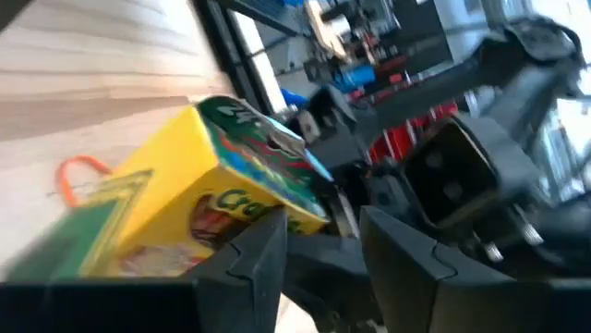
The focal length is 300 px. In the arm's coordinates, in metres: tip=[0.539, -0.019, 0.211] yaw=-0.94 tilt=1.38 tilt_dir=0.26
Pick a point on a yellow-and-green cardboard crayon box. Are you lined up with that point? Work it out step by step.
Yellow-and-green cardboard crayon box: at (201, 180)
Going straight down, the gripper lands at: (305, 228)
Error right in the picture ≈ -0.046 m
Error up in the picture ≈ -0.010 m, ignoring height (the point only appears above the landing spot because of the viewpoint)
Picture right, in the arm's axes = (cos(yaw), sin(yaw)) = (cos(-0.94), sin(-0.94)) = (0.590, -0.808)
Picture up, in the arm's axes = (-sin(yaw), cos(yaw)) = (0.808, 0.590)
Move = error right × picture right + error up × picture up = -0.046 × (0.590, -0.808) + (-0.010) × (0.808, 0.590) = (-0.035, 0.031) m
Target = tip + move = (0.539, -0.019) + (-0.035, 0.031) = (0.504, 0.012) m
Distance to move = √((-0.035)² + 0.031²) = 0.047 m
Lined up (within 0.02 m)? 0.047 ≥ 0.02, so no
